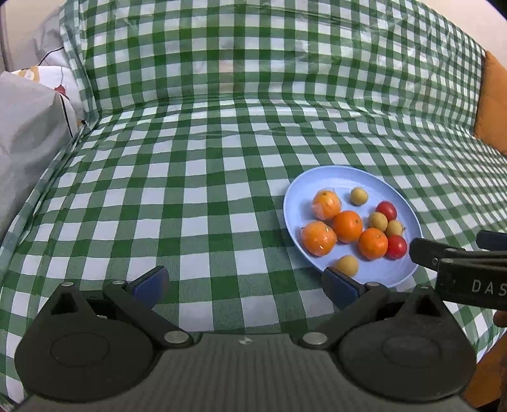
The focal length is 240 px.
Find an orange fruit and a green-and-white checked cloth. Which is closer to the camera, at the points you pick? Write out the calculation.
Orange fruit: at (317, 236), depth ≈ 24.6 cm
Green-and-white checked cloth: at (210, 102), depth ≈ 51.1 cm
Depths: 24.6 < 51.1
Answer: orange fruit
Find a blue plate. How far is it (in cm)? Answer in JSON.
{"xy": [384, 271], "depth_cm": 24.5}
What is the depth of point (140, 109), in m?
0.50
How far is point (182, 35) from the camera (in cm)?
40.4
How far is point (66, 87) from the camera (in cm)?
35.1
